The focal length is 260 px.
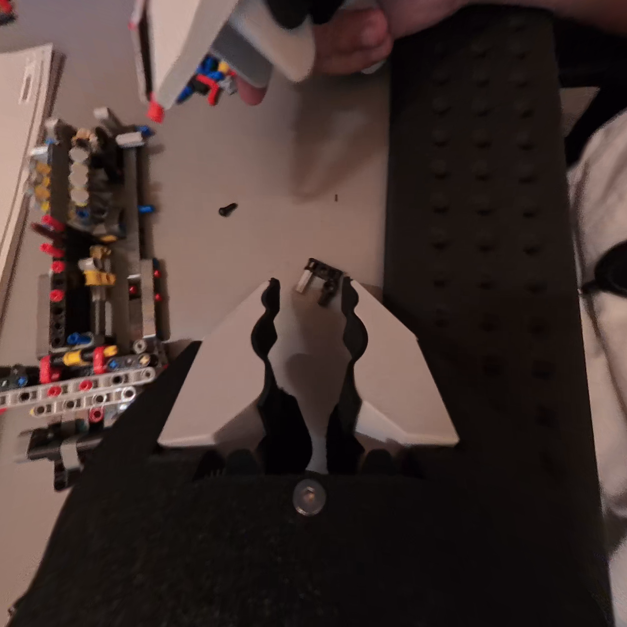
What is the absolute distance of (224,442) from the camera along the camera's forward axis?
0.063 m

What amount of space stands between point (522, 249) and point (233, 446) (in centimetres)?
16.6

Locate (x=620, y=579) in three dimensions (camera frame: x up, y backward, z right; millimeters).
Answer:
(-134, -133, 155)

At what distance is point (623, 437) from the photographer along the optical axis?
13.5cm

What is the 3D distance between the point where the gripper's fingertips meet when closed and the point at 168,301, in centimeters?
9.6

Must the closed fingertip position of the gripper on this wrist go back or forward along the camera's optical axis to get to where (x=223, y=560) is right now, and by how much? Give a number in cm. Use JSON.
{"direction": "back", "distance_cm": 11.1}

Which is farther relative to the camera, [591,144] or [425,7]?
[591,144]

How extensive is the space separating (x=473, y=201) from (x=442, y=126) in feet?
0.170

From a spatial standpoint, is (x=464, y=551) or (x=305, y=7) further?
(x=305, y=7)

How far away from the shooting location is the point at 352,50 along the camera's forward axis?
0.149 meters

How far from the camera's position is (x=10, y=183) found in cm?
19.2

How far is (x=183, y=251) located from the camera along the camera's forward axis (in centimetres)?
17.6

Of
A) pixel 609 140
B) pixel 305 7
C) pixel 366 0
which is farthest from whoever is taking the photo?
pixel 609 140

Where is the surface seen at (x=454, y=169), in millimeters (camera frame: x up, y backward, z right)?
(83, -152, 81)

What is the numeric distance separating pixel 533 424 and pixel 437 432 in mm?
97

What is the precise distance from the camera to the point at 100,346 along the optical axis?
14.6 centimetres

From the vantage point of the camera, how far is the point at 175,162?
7.47 inches

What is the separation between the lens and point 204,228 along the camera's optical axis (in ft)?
0.586

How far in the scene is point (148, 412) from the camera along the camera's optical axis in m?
0.069

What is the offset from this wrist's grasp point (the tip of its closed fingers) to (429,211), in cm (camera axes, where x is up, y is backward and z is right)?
(4.3, 0.5, 6.5)

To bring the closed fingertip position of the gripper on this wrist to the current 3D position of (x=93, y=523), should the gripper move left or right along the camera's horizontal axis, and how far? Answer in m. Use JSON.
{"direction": "left", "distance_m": 0.041}

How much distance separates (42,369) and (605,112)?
0.479 m

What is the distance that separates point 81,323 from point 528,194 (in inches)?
10.22

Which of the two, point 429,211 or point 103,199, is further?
point 103,199

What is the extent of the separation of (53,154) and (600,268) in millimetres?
311

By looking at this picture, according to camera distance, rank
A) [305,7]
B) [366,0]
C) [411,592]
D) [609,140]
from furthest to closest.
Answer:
1. [609,140]
2. [366,0]
3. [305,7]
4. [411,592]

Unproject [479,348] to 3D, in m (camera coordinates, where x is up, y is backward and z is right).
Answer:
(-0.018, -0.132, 0.084)
